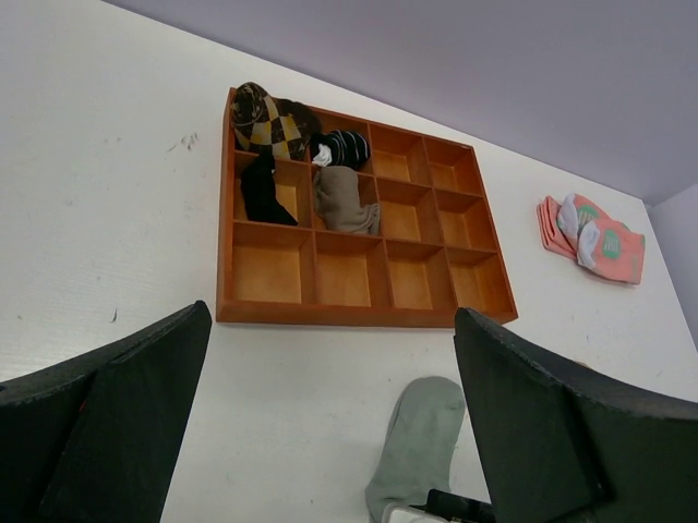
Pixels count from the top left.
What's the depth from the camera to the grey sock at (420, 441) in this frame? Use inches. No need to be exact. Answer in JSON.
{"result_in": 17}
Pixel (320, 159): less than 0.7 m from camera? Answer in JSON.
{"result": true}
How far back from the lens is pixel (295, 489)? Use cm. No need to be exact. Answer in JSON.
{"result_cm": 38}
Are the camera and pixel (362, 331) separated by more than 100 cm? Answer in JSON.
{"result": false}
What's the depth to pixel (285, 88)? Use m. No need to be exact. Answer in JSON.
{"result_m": 0.58}
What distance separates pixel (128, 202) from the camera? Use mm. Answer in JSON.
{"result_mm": 427}
